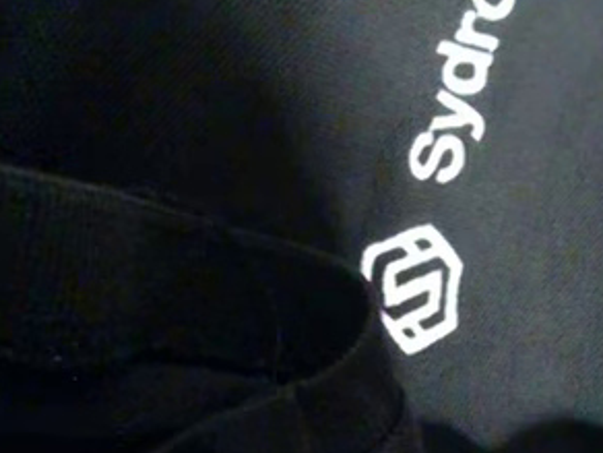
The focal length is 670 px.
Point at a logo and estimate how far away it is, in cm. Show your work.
Pixel: (409, 261)
Edge pixels: (399, 235), (442, 339)
Span in the image = sqrt((442 - 399)**2 + (339 - 235)**2) = 113 px
Actual span ~ 2.2 cm
Distance from the camera = focal length * actual span / span in the image = 670 * 2.2 / 113 = 13.0 cm
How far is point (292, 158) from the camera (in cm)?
10.8
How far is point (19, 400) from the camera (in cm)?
9.1
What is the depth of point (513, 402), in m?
0.135
